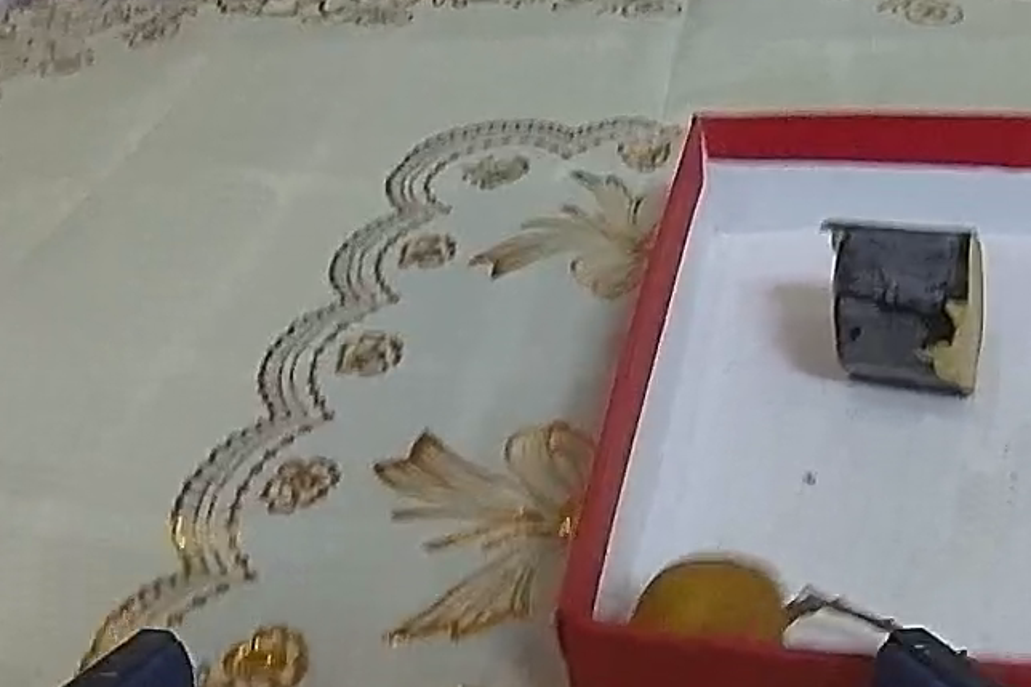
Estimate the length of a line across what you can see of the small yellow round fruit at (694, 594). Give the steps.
Real size ≈ 2.3 cm
Opposite edges: (642, 591), (785, 601)
Apparent size = sqrt((785 - 642)^2 + (601 - 591)^2) = 143 px
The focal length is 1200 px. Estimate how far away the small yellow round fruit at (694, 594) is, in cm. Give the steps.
Depth = focal length * real size / apparent size = 1200 * 2.3 / 143 = 19.3 cm
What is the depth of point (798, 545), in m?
0.231
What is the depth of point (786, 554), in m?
0.229
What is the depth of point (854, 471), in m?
0.245
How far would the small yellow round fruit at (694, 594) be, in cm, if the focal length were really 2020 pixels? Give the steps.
Depth = focal length * real size / apparent size = 2020 * 2.3 / 143 = 32.5 cm
